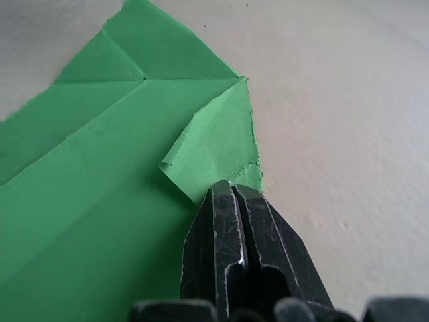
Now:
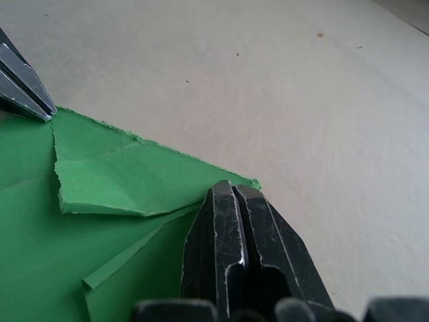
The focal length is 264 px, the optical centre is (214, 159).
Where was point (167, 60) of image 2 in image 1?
[186, 17]
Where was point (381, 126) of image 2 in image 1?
[368, 59]
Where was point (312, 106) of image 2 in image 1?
[308, 46]
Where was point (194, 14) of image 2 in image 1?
out of view
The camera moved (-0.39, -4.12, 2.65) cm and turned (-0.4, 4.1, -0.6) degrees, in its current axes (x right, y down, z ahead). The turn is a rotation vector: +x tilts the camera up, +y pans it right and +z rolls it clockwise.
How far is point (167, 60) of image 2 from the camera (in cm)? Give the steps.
Match in image 1: (186, 17)
Lens distortion: small
With the camera's turn undone = (186, 17) rotated by (0.4, -4.1, 0.6) degrees = (168, 13)
Parallax in y = 13 - 60 = -47 px
Pixels from centre = 13 - 159 = -146 px
Depth = (focal length * move down - pixels from centre * move ahead) / parallax = (264 * (-4.12) - (-146) * 2.65) / (-47) = (-1087.68 - (-386.9)) / (-47) = -700.78 / (-47) = 14.9 cm
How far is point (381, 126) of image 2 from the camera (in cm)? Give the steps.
Match in image 1: (368, 59)
Lens distortion: small
With the camera's turn undone = (368, 59) rotated by (0.4, -4.1, 0.6) degrees = (345, 62)
Parallax in y = 62 - 126 = -64 px
Pixels from centre = 62 - 159 = -97 px
Depth = (focal length * move down - pixels from centre * move ahead) / parallax = (264 * (-4.12) - (-97) * 2.65) / (-64) = (-1087.68 - (-257.05)) / (-64) = -830.63 / (-64) = 13.0 cm
